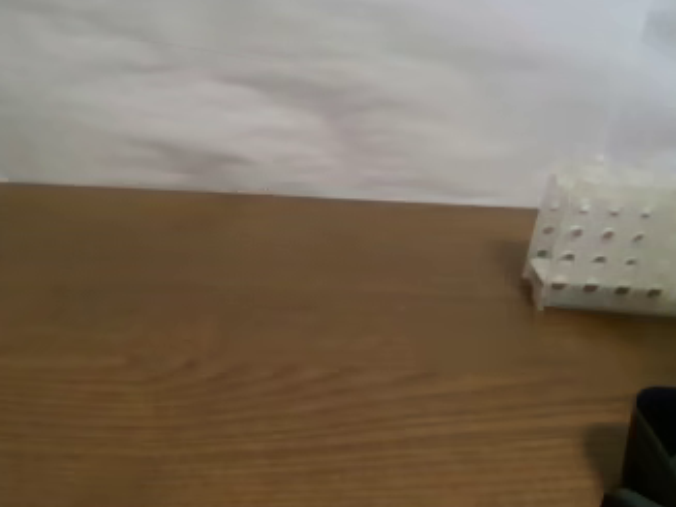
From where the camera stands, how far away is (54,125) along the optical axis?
58.6 centimetres

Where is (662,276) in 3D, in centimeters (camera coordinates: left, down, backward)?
(-22.1, 1.6, -48.6)

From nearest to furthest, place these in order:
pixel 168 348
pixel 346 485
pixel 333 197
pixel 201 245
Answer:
pixel 346 485
pixel 168 348
pixel 201 245
pixel 333 197

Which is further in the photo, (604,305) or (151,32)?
(151,32)

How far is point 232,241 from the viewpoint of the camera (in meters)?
0.541

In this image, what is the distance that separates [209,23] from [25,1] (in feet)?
0.504

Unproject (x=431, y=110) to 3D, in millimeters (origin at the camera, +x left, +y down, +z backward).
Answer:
(-79, -125, -608)

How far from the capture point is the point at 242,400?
37.1 cm

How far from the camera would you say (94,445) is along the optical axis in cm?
32.7

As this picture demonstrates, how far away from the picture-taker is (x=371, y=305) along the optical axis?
47.5cm

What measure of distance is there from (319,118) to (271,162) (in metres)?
0.059

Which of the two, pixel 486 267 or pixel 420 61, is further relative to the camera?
pixel 420 61

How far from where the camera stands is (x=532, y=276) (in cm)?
50.7

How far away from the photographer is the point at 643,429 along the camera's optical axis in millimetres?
330

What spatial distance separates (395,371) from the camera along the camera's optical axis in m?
0.412

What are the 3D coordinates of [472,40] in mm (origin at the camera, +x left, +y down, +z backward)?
(-110, -177, -582)

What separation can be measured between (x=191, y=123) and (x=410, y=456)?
0.373 meters

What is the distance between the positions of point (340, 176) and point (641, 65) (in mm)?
271

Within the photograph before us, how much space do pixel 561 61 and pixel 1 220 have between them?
19.29 inches

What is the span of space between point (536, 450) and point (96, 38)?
463 mm

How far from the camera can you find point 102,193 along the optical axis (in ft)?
1.954

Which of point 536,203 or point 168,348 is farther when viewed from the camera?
point 536,203

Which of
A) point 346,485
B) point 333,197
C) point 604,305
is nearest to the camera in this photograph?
point 346,485
